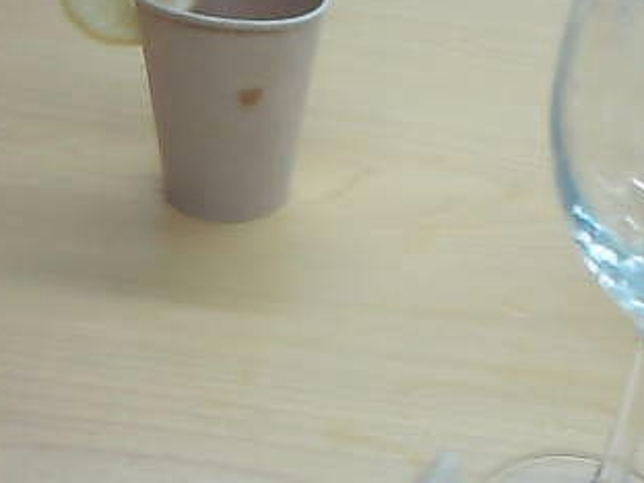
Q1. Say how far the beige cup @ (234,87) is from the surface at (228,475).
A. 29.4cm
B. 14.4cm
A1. B.

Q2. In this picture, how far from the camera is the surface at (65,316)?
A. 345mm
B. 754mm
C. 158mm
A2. A.

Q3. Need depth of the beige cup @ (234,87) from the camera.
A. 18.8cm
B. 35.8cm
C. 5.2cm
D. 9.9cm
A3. B.

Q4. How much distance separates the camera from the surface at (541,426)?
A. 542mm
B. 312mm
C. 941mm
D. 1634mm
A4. B.

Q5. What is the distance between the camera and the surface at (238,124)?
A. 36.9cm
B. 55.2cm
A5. A.

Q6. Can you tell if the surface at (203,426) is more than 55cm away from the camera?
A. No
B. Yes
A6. A.

